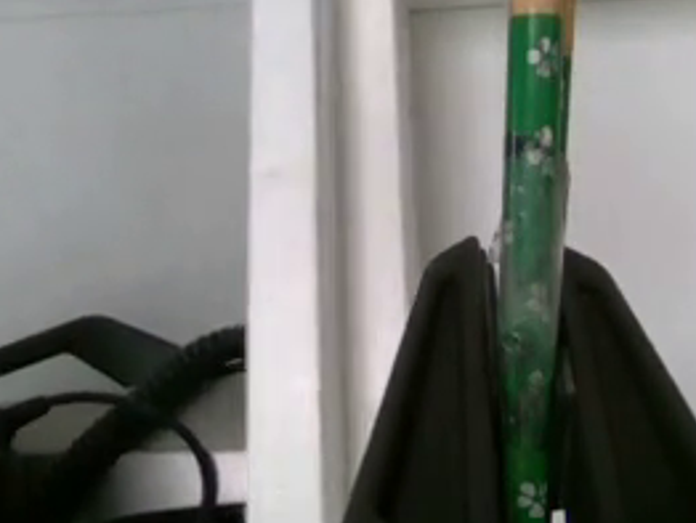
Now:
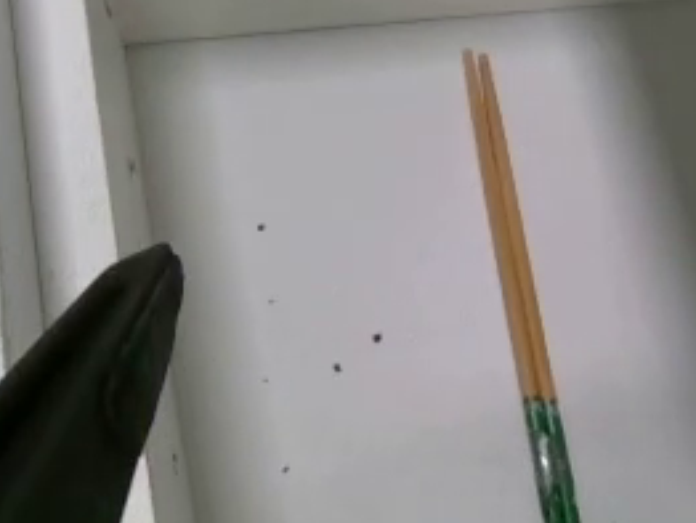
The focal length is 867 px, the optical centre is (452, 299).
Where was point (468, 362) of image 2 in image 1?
[693, 320]
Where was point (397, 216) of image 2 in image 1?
[639, 178]
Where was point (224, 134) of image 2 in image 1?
[490, 93]
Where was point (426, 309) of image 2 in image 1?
[658, 266]
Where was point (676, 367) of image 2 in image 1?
out of view
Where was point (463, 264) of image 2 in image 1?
out of view
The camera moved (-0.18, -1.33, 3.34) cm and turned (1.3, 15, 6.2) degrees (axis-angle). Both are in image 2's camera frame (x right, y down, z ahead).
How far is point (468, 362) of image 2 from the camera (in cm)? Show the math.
Same point in image 1: (693, 320)
Lens distortion: small
Corrected for the turn = (693, 320) rotated by (-1.3, -15, -6.2) degrees = (462, 325)
Parallax in y = 325 - 362 = -37 px
Pixels from centre = 325 - 299 = 26 px
Depth = (focal length · move down - pixels from centre · move ahead) / parallax = (867 · (-1.33) - 26 · 3.34) / (-37) = (-1153.11 - 86.84) / (-37) = -1239.95 / (-37) = 33.5 cm
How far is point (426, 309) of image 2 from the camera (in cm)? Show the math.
Same point in image 1: (658, 266)
Lens distortion: small
Corrected for the turn = (658, 266) rotated by (-1.3, -15, -6.2) degrees = (424, 277)
Parallax in y = 277 - 309 = -32 px
Pixels from centre = 277 - 299 = -22 px
Depth = (focal length · move down - pixels from centre · move ahead) / parallax = (867 · (-1.33) - (-22) · 3.34) / (-32) = (-1153.11 - (-73.48)) / (-32) = -1079.63 / (-32) = 33.7 cm
